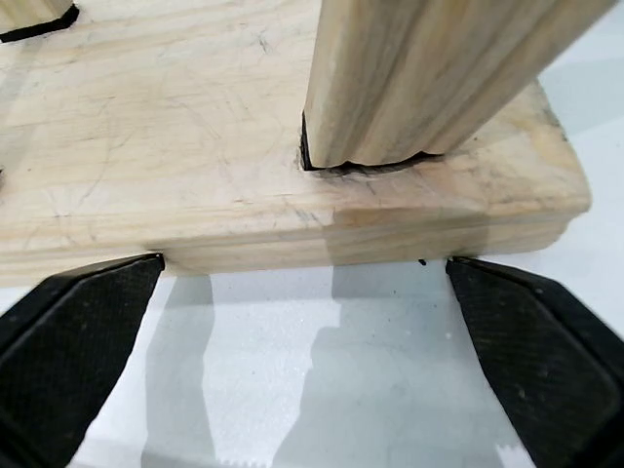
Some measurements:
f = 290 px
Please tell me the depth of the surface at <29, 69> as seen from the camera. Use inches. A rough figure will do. ~5 in
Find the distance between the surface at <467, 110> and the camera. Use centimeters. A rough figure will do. ~6 cm
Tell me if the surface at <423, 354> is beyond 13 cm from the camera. nope
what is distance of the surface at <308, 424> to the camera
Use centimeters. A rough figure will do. ~9 cm
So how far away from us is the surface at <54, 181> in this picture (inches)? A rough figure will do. ~4 in
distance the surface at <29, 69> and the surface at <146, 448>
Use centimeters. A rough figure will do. ~15 cm
